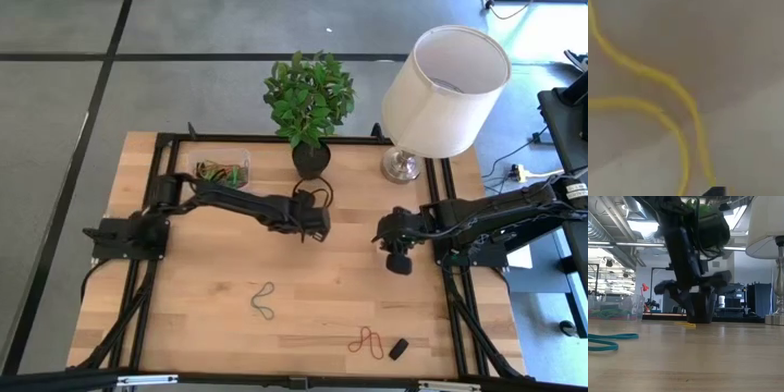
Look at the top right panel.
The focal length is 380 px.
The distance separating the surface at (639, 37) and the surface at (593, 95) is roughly 28 mm.
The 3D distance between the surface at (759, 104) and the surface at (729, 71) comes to 17 mm.
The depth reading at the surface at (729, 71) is 145 mm.
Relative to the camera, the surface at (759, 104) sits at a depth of 140 mm.
